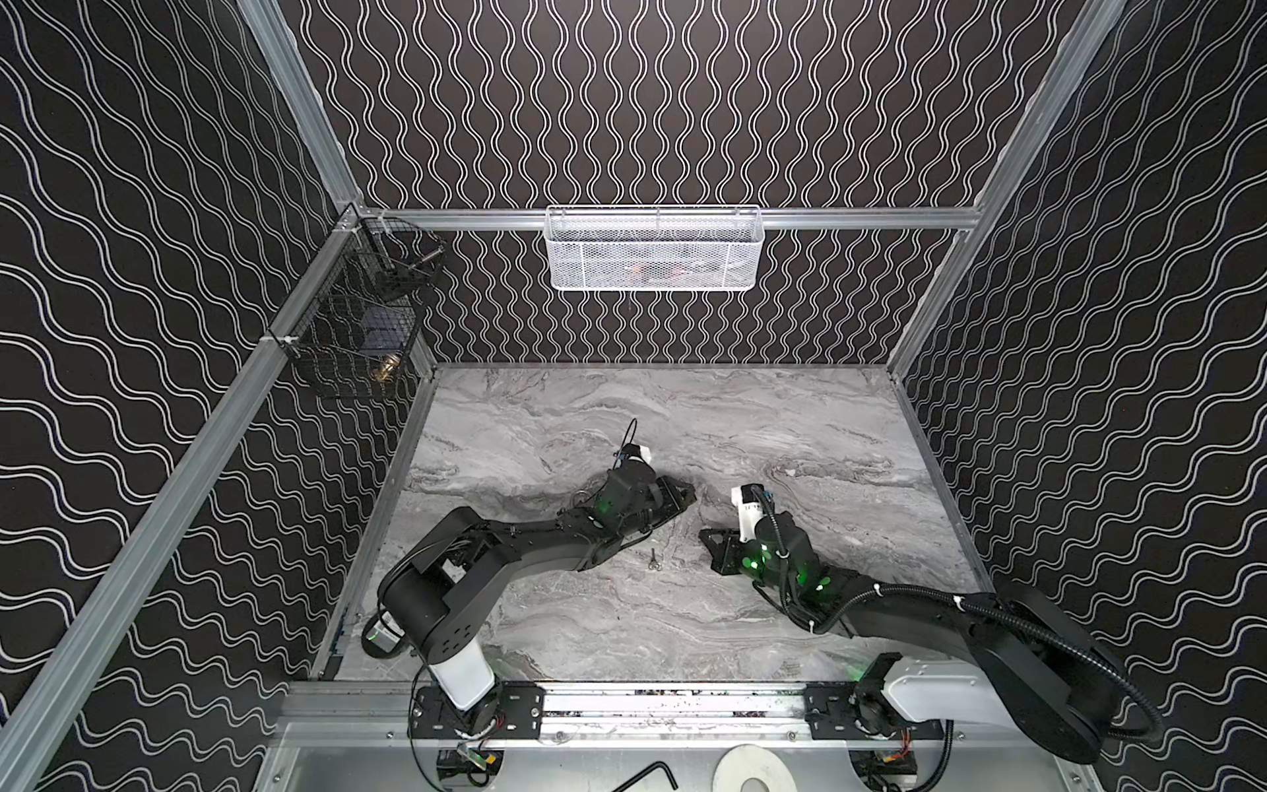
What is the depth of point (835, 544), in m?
0.935
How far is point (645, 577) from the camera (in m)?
0.897
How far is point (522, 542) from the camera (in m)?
0.530
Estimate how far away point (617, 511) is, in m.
0.702
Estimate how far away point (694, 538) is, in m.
0.943
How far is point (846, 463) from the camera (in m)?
1.055
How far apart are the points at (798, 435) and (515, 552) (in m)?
0.772
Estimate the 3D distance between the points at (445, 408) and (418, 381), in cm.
16.9
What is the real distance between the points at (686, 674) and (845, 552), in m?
0.377
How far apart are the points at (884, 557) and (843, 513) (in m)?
0.107
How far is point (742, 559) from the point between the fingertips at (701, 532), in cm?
11.8
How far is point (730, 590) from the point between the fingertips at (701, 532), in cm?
12.2
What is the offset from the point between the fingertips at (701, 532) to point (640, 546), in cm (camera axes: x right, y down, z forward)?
-10.7, 4.1, 6.7
